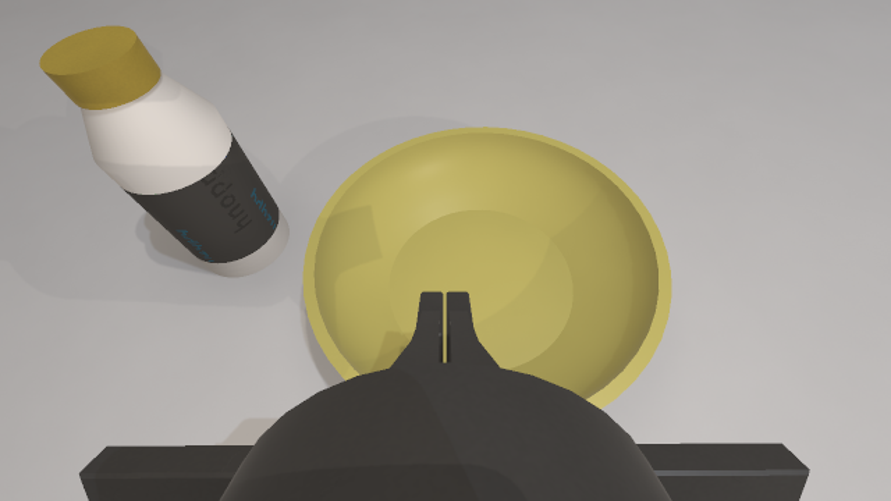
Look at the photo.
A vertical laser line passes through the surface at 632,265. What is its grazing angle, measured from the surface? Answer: 34 degrees
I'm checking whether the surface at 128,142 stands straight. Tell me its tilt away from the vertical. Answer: 27 degrees
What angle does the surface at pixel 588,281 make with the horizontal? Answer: 35 degrees
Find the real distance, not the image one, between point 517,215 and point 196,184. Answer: 0.152 m
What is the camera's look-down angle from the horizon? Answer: 56 degrees
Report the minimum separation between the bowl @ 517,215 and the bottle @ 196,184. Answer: 0.035 m
